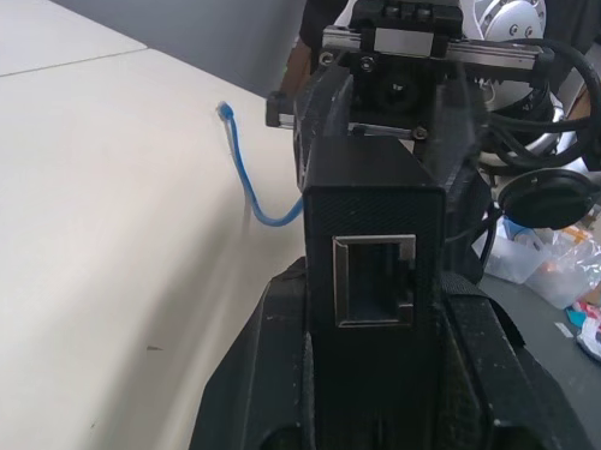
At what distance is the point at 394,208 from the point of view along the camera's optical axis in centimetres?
7.1

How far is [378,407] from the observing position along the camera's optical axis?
0.243 feet

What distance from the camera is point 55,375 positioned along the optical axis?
0.600 ft

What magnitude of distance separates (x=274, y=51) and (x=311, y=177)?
2.954 ft

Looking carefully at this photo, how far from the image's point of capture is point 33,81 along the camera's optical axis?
1.322ft

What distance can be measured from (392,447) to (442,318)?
0.023 metres

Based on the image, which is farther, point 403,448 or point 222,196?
point 222,196

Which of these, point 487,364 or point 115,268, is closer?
point 487,364

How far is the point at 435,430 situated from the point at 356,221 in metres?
0.036

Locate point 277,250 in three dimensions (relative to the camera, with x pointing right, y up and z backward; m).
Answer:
(-0.016, -0.018, -0.326)

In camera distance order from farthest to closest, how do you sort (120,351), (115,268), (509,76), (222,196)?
1. (222,196)
2. (115,268)
3. (120,351)
4. (509,76)

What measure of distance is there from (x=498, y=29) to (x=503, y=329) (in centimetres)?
20.9

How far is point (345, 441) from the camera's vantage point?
76 mm

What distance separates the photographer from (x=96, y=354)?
19.8 centimetres

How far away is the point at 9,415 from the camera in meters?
0.164

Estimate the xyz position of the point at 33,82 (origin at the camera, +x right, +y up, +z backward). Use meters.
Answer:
(-0.221, 0.118, -0.401)

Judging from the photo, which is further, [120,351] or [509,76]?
[120,351]

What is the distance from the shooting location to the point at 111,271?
24.4 cm

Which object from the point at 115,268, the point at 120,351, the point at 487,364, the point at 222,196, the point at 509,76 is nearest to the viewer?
the point at 487,364

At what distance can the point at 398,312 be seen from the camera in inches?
2.83

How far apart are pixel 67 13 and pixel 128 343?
0.569 m

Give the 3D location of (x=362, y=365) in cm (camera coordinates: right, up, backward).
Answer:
(1.0, -2.2, -7.3)

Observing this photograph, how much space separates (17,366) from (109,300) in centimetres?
5.2
